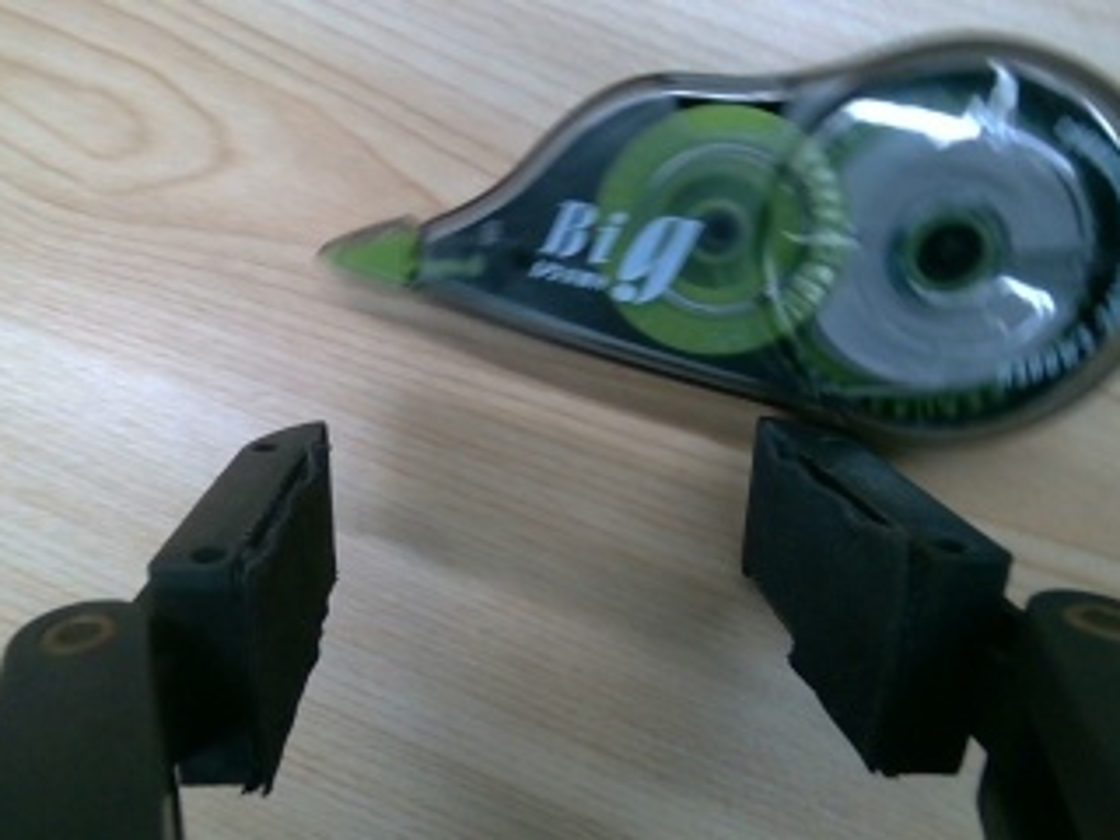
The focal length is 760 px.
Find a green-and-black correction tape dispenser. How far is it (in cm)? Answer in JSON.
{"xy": [859, 239], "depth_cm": 9.4}
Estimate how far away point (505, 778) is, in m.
0.122
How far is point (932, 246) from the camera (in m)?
0.093
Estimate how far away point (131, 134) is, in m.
0.118
